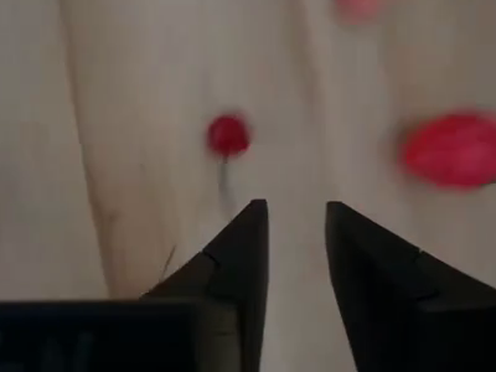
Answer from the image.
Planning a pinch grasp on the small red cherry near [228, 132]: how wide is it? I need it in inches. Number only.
0.9
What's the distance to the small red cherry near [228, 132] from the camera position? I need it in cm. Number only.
21.4
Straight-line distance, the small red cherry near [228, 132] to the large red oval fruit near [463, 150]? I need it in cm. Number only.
12.9
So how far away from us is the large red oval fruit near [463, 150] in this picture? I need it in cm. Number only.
22.0
